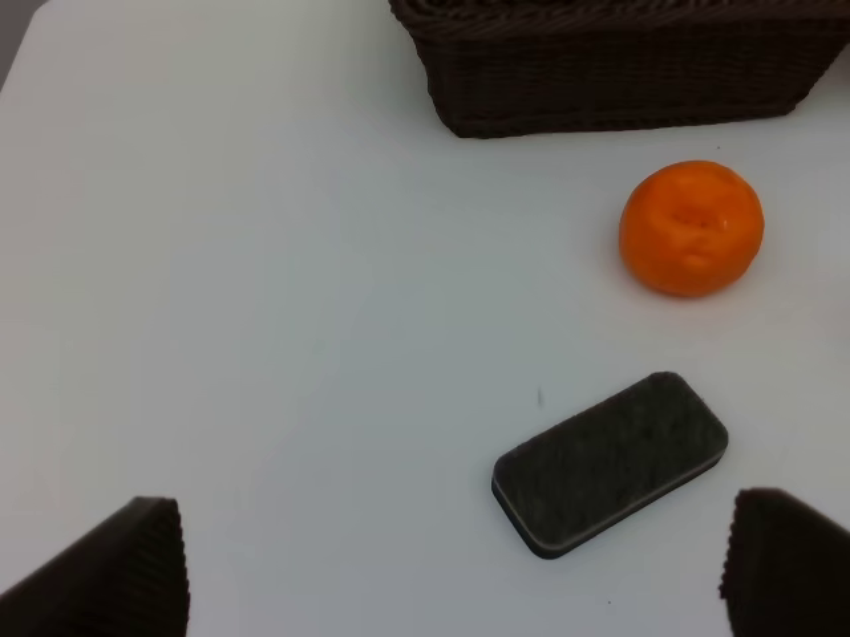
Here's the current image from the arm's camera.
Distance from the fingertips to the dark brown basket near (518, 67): 15.3 in.
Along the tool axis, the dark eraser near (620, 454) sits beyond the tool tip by 8.8 in.
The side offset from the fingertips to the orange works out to 5.3 in to the right.
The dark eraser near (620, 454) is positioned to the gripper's right.
